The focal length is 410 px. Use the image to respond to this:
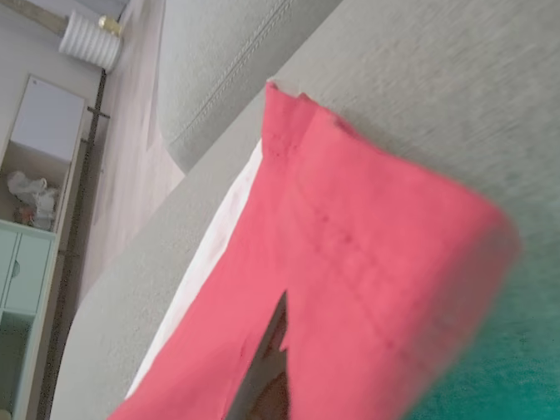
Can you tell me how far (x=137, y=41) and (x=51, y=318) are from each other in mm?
1820

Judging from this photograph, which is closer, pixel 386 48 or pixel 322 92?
pixel 386 48

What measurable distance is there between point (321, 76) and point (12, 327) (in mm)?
2249

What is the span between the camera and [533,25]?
0.115 meters

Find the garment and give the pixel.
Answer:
(356, 214)

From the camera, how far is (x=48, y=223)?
2406mm

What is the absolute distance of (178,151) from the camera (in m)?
0.523

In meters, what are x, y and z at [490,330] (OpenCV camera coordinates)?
(0.050, 0.028, 0.091)

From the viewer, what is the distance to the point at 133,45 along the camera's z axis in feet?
9.546

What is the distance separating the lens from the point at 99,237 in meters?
2.166

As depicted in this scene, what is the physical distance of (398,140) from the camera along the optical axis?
141mm

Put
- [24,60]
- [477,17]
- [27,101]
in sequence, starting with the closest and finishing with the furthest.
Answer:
[477,17] < [27,101] < [24,60]

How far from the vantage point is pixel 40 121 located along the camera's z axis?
8.201 ft

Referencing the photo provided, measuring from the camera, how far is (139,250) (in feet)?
1.212

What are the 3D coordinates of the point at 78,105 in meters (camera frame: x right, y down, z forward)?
(-1.241, -0.639, 2.716)

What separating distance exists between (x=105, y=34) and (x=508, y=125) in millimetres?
3628

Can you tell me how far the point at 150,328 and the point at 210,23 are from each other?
32.3 centimetres

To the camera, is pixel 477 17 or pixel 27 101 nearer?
pixel 477 17
